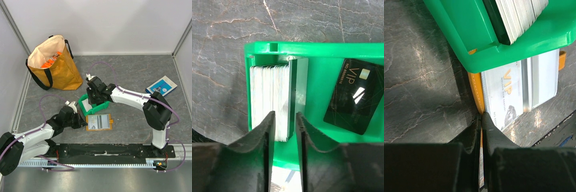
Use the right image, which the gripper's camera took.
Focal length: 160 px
**Depth of the white VIP card located at [507, 90] from the viewer (inches)? Answer in a sentence.**
Relative to the camera, the white VIP card located at [507, 90] sits at a depth of 6.5 inches.

**Is point [505, 163] nearer to the point the photo was taken from than point [495, 20]? (Y/N)**
Y

**Find the distance between point [546, 138] and the camera. (Unit: inches) Answer in a sentence.**
The camera depth at point [546, 138] is 11.2 inches.

**Estimate the camera's range to point [408, 100]. (Unit: inches) Answer in a sentence.**
Point [408, 100] lies at roughly 4.6 inches from the camera.

**What's the straight distance from point [546, 138] over to the white VIP card located at [507, 90] (inches)? Answer in a sentence.**
Point [546, 138] and the white VIP card located at [507, 90] sit about 6.8 inches from each other.

**Estimate the distance between the camera and point [466, 57]. (Unit: inches) Answer in a sentence.**
Point [466, 57] appears at a camera distance of 3.9 inches.

